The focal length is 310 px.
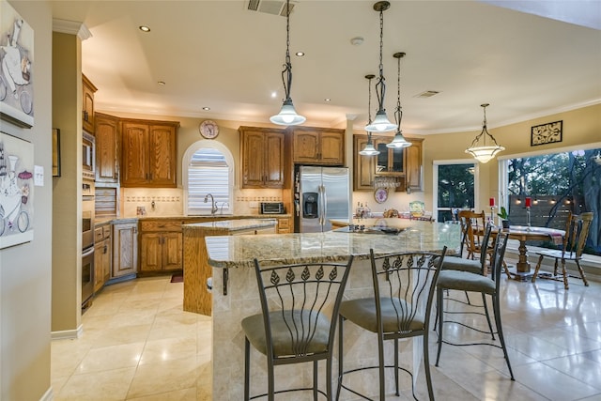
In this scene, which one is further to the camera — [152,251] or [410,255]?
[152,251]

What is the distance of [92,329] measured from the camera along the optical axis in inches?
115

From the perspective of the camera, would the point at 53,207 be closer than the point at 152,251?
Yes

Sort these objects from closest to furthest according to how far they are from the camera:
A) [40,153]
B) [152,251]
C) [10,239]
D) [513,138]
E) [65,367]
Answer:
[10,239]
[40,153]
[65,367]
[152,251]
[513,138]

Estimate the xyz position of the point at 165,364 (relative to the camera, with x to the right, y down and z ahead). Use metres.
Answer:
(-1.00, 1.22, 2.32)

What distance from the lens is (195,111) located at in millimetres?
5473

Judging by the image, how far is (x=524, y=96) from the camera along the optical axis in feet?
15.2

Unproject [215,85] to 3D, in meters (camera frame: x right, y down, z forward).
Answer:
(-1.16, -1.56, 4.26)

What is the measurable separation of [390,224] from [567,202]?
394cm

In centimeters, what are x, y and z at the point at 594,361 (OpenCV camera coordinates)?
(225, 123, 238)

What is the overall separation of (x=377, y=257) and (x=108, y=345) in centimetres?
245

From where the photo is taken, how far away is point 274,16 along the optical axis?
2613 mm

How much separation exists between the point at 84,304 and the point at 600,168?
7259mm

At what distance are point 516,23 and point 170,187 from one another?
498 cm

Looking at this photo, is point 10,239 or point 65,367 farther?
point 65,367

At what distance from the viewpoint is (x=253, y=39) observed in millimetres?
3006

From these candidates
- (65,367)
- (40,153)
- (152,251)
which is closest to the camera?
(40,153)

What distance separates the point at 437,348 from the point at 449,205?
5.02 meters

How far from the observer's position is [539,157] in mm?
5645

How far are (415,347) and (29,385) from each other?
7.46ft

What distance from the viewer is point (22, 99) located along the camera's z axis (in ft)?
5.14

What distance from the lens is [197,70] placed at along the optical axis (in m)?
3.77

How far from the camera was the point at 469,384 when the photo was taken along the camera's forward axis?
2090mm
